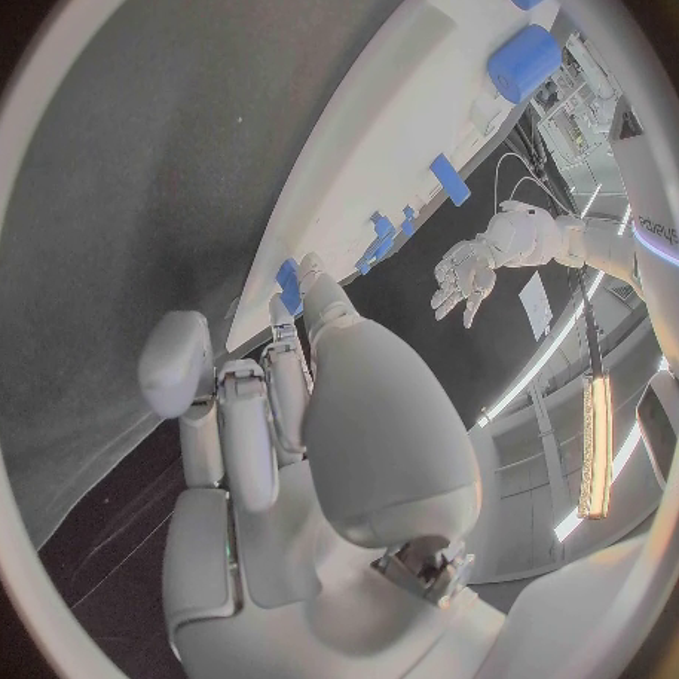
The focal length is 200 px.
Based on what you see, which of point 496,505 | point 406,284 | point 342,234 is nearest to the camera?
point 342,234

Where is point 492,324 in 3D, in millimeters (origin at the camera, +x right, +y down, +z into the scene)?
(903, -69, 984)

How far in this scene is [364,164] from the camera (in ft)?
0.240

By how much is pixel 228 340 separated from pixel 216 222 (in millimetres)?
110

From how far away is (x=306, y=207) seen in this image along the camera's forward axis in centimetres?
7.9

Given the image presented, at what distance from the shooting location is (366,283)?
1.073 metres

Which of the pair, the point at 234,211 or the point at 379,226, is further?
the point at 379,226

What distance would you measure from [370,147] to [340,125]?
1.5 centimetres

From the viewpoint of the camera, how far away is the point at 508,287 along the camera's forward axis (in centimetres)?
93.7

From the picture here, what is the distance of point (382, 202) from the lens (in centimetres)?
13.1

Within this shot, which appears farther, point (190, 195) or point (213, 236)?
point (213, 236)

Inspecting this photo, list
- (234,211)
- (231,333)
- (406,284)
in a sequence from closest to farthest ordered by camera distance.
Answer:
(234,211), (231,333), (406,284)

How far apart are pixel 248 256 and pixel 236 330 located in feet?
0.224

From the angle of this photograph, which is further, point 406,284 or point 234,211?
point 406,284

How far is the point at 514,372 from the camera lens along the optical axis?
98.4 cm

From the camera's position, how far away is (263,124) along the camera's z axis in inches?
1.82

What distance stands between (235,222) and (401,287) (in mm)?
1070

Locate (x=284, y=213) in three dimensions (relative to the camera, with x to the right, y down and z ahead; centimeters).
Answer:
(-2.5, -4.7, 8.3)

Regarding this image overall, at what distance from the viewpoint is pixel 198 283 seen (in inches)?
3.16

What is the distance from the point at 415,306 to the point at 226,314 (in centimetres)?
106.1

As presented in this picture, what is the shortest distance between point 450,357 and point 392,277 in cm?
49.9

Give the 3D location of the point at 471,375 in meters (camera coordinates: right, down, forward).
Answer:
(0.791, 0.171, 1.043)

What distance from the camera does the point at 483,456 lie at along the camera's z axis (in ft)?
6.352
